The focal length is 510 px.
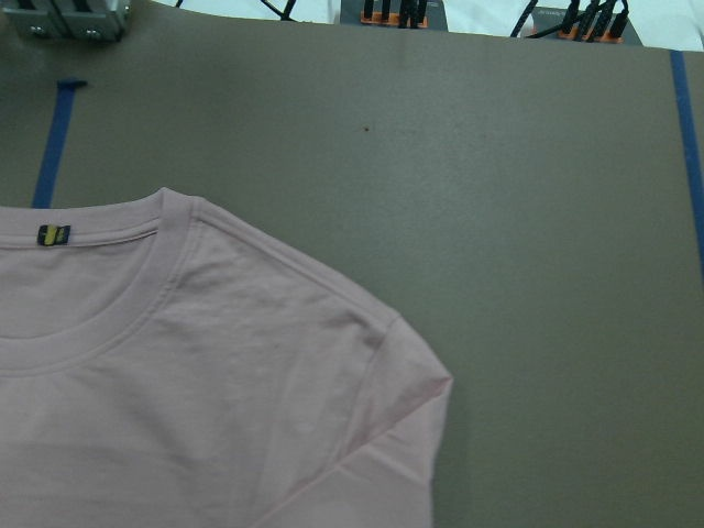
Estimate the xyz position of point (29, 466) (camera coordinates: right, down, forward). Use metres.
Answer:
(-0.163, 0.103, 0.254)

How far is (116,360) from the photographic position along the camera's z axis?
0.892 ft

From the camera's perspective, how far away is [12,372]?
0.873 ft

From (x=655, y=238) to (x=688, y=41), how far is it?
0.954 ft

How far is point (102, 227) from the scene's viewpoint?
29.2cm

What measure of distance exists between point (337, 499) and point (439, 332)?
0.10 meters

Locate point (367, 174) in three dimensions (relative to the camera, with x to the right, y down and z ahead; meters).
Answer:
(0.009, -0.054, 0.314)

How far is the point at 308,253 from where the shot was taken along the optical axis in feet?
0.97

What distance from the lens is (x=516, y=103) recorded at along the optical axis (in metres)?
0.34

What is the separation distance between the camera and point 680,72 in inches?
13.88

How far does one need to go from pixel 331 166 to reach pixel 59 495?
22.8cm

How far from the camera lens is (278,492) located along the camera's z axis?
10.22 inches

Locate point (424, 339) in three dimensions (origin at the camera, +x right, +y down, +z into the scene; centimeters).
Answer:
(4.0, 4.4, 28.8)

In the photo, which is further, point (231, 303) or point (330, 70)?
point (330, 70)

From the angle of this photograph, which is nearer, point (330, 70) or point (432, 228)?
point (432, 228)

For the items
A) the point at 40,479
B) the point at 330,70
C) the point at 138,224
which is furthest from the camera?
the point at 330,70

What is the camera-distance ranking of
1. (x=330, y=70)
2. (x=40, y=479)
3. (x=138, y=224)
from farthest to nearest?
(x=330, y=70) > (x=138, y=224) > (x=40, y=479)

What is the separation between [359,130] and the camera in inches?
12.68

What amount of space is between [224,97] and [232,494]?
9.14 inches

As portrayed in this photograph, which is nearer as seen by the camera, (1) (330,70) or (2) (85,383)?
(2) (85,383)

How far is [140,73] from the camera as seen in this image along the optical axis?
1.057 ft

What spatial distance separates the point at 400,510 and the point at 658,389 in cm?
16.2

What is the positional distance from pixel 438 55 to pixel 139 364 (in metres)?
0.27
